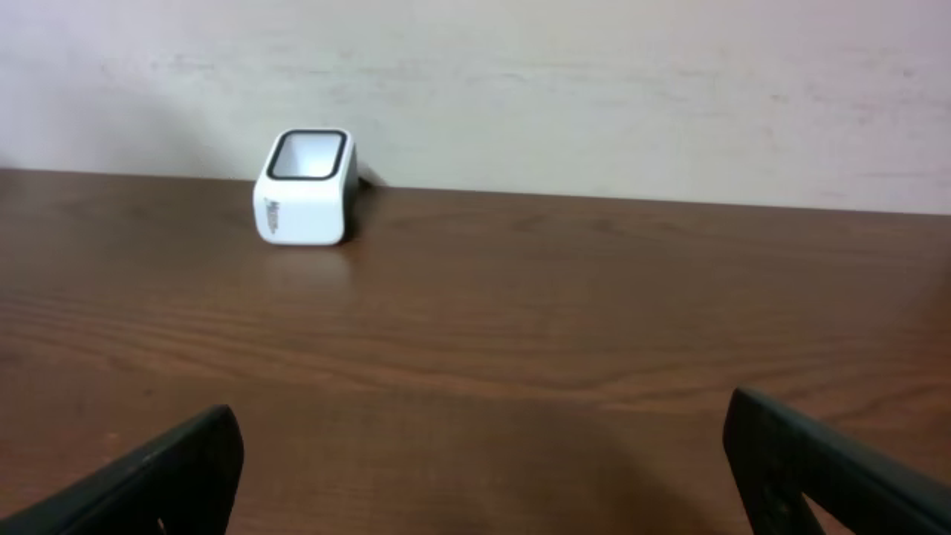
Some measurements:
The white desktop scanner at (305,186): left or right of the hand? left
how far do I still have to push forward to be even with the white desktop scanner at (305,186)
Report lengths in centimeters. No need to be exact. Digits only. 38
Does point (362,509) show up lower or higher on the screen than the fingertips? lower
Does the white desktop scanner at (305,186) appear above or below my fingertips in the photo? above
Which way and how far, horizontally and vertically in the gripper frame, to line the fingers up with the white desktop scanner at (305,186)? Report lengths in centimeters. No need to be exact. left by 16; down by 5
